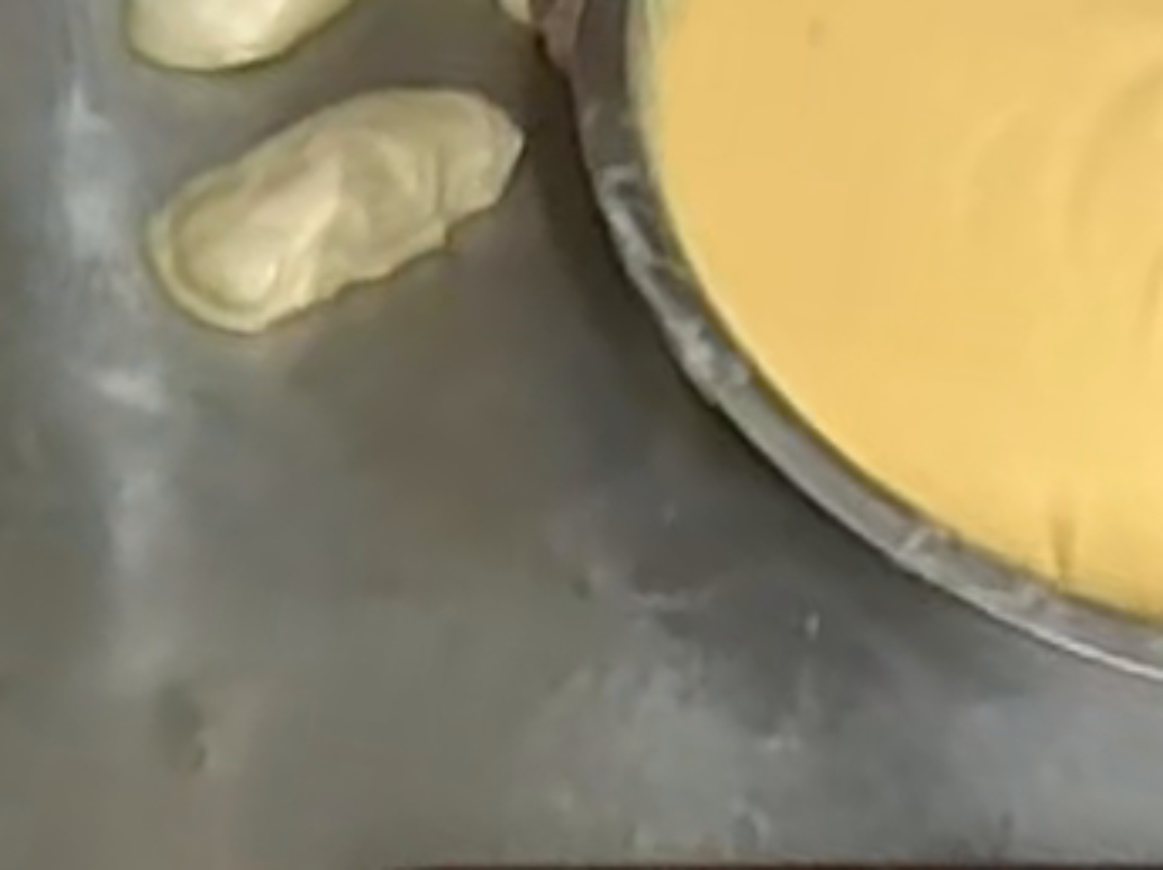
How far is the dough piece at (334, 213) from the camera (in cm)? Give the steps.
Endpoints: (166, 296), (506, 111)
True span ≈ 10.8 cm
Apparent span = √((506 − 166)² + (296 − 111)²) = 387 px
Focal length ≈ 2390 px
Distance from the camera = focal length × true span ÷ apparent span = 2390 × 10.8 ÷ 387 = 66.7 cm
